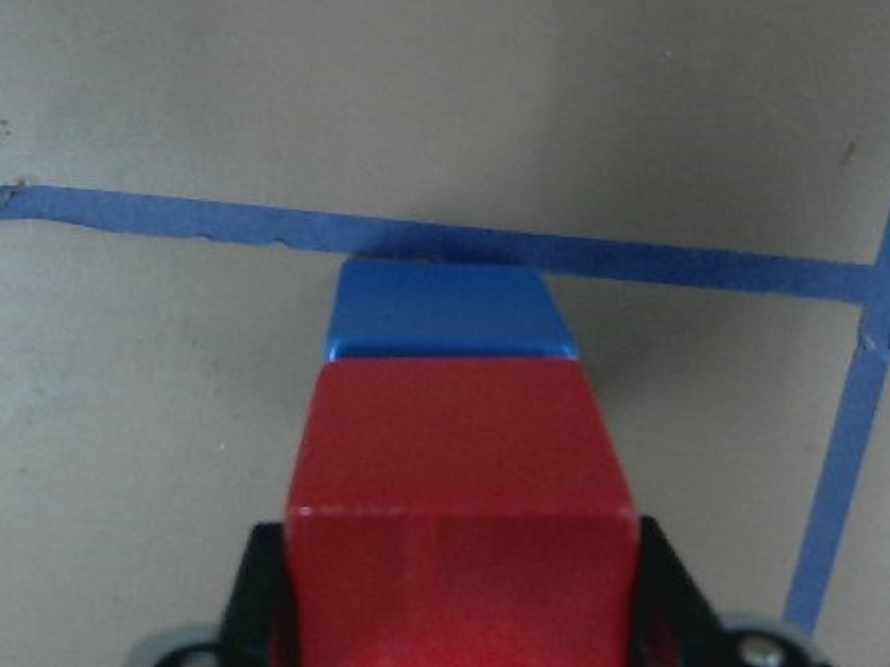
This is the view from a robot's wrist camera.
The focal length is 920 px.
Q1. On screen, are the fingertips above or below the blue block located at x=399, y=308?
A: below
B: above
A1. A

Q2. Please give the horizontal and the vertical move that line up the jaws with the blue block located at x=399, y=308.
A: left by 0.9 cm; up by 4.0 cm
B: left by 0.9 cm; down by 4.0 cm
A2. A

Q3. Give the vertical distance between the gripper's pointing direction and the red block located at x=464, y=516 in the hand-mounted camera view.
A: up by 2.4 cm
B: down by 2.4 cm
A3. A

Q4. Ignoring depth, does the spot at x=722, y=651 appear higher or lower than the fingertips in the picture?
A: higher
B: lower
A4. B

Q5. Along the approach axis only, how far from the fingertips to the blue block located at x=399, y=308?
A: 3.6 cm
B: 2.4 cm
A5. A

